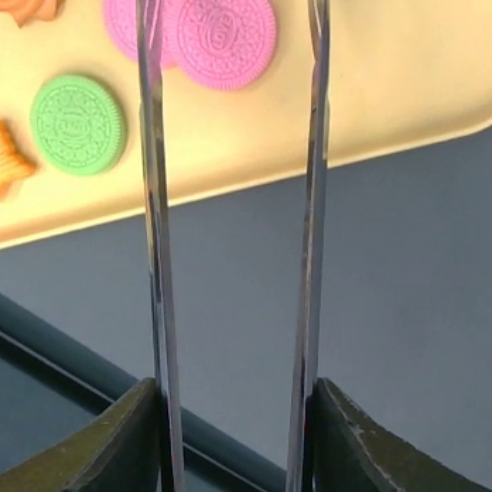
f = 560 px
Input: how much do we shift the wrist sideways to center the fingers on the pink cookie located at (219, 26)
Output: Left 8 mm.
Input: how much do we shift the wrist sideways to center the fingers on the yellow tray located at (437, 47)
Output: Right 80 mm.
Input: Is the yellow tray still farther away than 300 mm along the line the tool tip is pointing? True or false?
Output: False.
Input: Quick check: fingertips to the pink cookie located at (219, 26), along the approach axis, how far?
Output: 151 mm.
